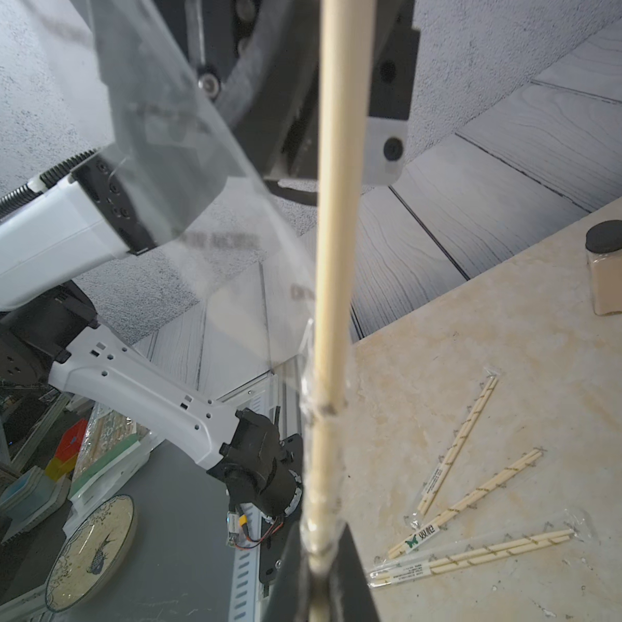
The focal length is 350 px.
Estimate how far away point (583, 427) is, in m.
0.37
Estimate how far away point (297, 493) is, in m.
0.47
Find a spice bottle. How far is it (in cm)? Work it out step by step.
Position in the image: (610, 236)
Endpoints: (607, 221), (615, 313)
Span in pixels = √((615 - 607)² + (313 - 221)²) = 92 px
Real span ≈ 10.7 cm
Depth = focal length × real span / span in pixels = 350 × 10.7 / 92 = 40.7 cm
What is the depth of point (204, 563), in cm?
48.5
